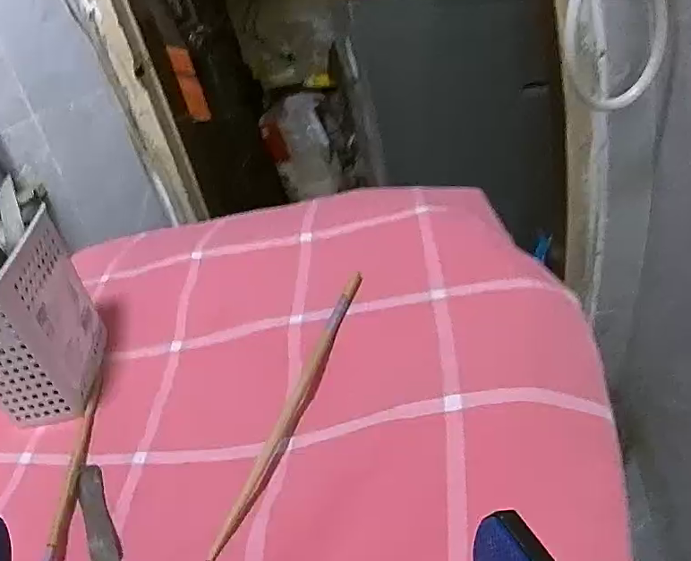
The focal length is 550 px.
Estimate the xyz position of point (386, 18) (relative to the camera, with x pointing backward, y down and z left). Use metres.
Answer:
(-1.065, -0.548, -0.106)

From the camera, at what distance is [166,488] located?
12.04 inches

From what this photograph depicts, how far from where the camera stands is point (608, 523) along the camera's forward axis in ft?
0.744

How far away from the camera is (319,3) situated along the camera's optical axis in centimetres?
186.5

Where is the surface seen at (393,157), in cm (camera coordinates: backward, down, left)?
(-124.4, -28.0, -11.5)

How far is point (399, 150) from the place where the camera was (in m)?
1.234

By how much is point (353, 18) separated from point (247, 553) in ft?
3.481

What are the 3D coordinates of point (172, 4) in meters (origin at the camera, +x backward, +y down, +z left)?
(-1.413, -0.824, 0.457)

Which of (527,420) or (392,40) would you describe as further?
(392,40)

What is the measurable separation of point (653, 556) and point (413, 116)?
1044mm

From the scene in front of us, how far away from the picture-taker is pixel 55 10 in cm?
70.1

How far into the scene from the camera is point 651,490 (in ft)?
3.098

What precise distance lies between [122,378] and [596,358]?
0.347 m

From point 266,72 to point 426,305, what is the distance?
1891mm

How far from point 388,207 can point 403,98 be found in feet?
2.486

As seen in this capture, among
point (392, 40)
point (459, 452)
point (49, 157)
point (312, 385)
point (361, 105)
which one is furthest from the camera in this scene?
point (361, 105)

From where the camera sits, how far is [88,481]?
1.051ft

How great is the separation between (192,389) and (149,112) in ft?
1.994

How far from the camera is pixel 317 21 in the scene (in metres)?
1.896

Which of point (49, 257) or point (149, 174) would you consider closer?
point (49, 257)

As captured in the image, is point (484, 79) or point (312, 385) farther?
point (484, 79)

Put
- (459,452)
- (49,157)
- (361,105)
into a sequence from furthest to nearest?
1. (361,105)
2. (49,157)
3. (459,452)

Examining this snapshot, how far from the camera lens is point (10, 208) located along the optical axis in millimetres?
376
